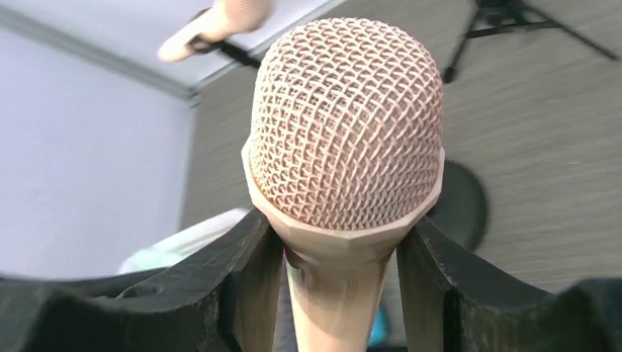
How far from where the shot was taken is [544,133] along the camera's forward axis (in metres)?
0.386

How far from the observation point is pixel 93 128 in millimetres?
849

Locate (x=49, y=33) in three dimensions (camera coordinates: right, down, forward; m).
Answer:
(-0.464, -0.254, 0.807)

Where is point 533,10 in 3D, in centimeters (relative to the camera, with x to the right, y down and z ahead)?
(22.0, -16.3, 40.6)

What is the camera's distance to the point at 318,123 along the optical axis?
9.3 centimetres

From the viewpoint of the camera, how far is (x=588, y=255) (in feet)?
1.108

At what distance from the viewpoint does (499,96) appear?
16.87 inches

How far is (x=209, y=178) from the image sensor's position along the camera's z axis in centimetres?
80.7

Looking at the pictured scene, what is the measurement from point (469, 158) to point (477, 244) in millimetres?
89

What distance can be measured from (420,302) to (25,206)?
0.815 m

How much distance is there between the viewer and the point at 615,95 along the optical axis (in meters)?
0.348

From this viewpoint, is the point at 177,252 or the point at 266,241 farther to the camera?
the point at 177,252

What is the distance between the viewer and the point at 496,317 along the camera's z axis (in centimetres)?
4.6

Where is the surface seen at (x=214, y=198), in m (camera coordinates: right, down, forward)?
(-0.164, 0.038, 0.777)

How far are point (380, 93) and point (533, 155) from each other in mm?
354

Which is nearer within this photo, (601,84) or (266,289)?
(266,289)

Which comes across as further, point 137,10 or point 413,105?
point 137,10

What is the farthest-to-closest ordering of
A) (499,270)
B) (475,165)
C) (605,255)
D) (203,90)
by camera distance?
(203,90) > (475,165) > (605,255) > (499,270)

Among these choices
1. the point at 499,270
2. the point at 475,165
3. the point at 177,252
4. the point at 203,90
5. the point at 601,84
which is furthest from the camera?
the point at 203,90

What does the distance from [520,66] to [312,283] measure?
383 mm

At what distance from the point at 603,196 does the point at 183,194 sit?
28.00 inches

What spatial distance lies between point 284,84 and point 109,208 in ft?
2.726

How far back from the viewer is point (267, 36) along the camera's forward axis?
790mm
